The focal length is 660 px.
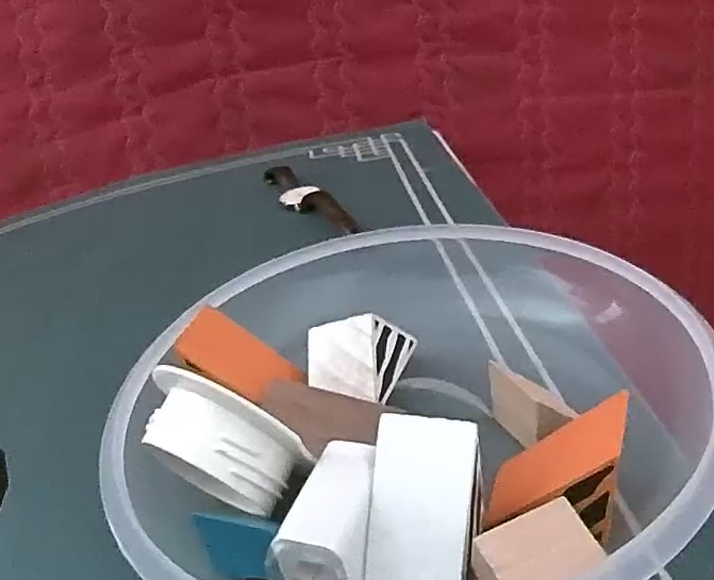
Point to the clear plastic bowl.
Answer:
(671, 327)

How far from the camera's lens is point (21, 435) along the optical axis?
0.29 meters

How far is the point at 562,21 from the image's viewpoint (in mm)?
603

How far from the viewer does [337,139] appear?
2.022ft

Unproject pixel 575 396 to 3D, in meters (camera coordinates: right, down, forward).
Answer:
(0.086, 0.042, 0.248)

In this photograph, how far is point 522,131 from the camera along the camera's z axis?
651 mm

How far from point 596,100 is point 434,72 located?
0.564ft

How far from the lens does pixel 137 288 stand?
1.334 feet

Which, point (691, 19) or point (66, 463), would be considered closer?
point (66, 463)

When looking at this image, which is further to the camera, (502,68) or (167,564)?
(502,68)

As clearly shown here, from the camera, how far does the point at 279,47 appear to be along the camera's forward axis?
0.61m

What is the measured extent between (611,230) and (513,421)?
53.4 cm

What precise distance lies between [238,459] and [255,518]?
0.02 metres

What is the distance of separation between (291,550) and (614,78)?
610 millimetres

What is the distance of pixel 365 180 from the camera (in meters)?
0.51

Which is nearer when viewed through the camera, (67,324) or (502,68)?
(67,324)

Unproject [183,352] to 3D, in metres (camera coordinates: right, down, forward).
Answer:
(-0.068, 0.022, 0.248)

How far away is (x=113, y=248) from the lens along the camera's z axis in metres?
0.48
